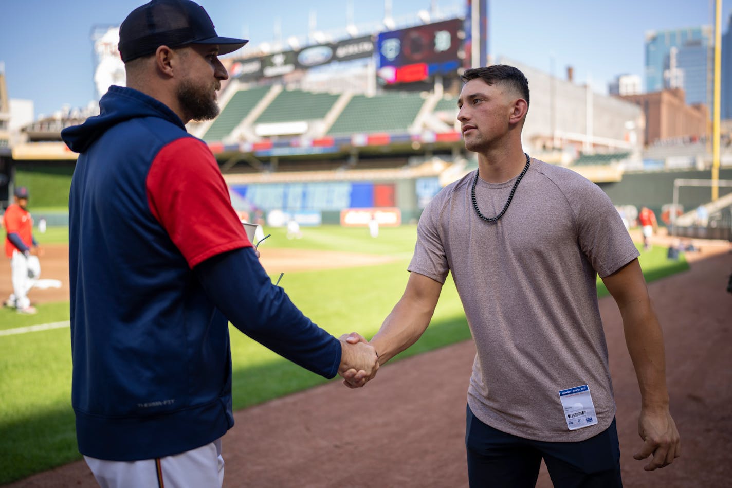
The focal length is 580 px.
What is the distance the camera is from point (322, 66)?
60.2 meters

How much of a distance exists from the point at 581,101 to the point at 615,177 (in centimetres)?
3766

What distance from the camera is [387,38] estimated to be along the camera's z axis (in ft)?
174

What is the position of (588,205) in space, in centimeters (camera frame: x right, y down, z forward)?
(83, -14, 217)

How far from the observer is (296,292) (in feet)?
43.5

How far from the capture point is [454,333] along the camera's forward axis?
31.0 feet

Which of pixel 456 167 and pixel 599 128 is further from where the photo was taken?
pixel 599 128

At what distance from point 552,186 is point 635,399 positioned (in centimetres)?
485

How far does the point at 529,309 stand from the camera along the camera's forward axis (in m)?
2.21

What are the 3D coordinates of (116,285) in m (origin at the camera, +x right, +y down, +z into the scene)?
(-0.73, 0.12, 1.69)

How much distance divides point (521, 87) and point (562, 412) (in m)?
1.31

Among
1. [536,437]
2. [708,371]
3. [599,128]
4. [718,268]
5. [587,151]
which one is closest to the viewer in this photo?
[536,437]

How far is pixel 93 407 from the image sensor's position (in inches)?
68.1

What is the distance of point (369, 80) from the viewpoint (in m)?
71.2

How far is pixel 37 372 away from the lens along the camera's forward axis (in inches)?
275

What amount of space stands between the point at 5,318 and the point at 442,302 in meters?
8.34

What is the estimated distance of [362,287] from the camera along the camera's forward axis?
46.4 ft

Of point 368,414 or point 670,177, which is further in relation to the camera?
point 670,177

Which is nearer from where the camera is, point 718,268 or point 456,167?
point 718,268

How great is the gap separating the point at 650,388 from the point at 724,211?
3210 cm

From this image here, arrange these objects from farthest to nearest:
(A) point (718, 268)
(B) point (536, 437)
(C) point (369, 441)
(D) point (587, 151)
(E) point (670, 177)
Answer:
1. (D) point (587, 151)
2. (E) point (670, 177)
3. (A) point (718, 268)
4. (C) point (369, 441)
5. (B) point (536, 437)

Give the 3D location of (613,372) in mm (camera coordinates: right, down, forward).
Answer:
(3062, 1583, 7152)

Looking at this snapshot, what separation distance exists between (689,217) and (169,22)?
3540 cm
